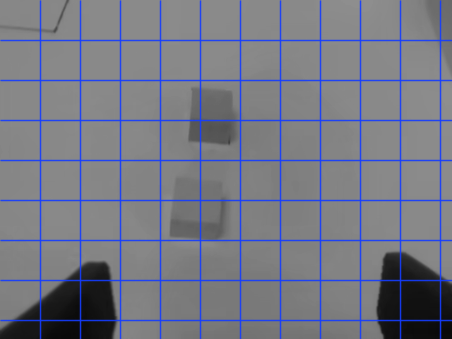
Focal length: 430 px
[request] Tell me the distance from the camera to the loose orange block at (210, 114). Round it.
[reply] 16 in
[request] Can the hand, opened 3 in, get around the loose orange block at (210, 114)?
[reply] yes
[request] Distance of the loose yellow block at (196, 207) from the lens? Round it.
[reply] 14 in
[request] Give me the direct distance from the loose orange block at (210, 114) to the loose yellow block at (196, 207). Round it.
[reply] 4 in
